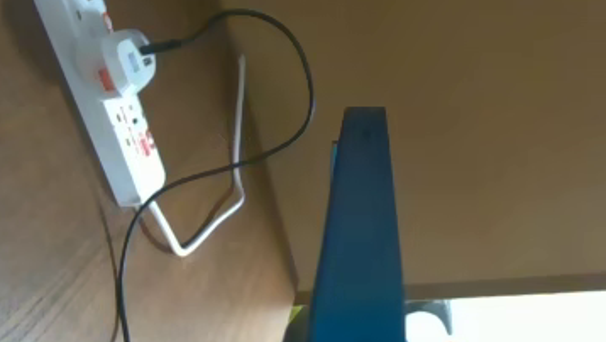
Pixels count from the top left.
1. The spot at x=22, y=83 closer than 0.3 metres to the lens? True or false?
False
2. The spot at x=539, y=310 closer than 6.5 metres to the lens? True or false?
True
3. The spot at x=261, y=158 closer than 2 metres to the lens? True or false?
True
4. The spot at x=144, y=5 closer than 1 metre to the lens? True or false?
True
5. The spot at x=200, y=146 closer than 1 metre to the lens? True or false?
True
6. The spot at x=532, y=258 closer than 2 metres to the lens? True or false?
True
